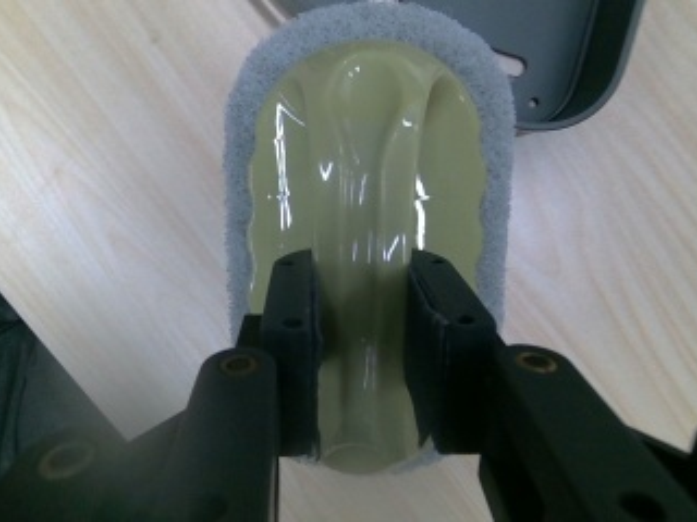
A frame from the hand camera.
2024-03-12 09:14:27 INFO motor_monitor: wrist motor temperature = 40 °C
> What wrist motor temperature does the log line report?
40 °C
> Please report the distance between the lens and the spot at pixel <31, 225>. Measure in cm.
23.2 cm
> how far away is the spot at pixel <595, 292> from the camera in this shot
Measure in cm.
23.9 cm
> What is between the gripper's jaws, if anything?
The gripper is holding the glossy pale green handle of a scrubber with a grey sponge.
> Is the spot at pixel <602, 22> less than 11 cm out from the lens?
no
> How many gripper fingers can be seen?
Two
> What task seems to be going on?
Picking up or placing a cleaning sponge
